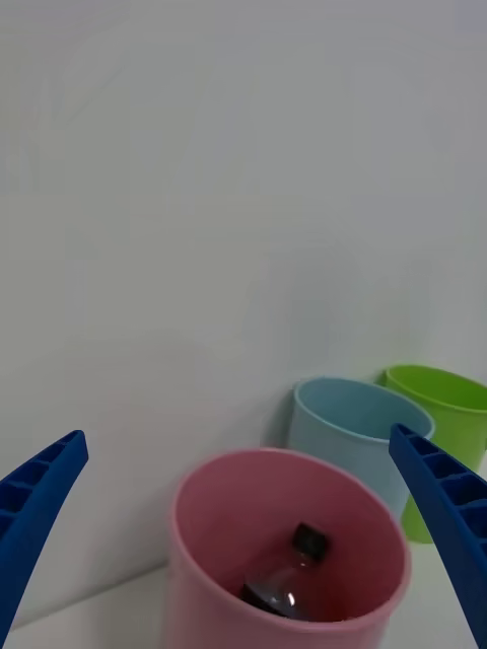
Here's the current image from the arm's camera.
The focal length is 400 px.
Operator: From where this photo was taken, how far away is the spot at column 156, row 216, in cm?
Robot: Close to 36 cm.
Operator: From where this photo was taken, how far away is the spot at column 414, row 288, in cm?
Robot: Close to 62 cm.
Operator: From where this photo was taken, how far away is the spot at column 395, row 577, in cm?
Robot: Close to 26 cm.
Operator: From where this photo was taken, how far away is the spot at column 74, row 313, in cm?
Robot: Close to 34 cm.
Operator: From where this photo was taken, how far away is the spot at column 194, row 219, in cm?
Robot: Close to 38 cm.
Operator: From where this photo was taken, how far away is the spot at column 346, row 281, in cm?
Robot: Close to 52 cm.
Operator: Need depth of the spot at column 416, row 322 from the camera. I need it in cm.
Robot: Roughly 65 cm from the viewpoint.
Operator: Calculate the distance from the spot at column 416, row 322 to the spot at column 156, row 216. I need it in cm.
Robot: About 47 cm apart.
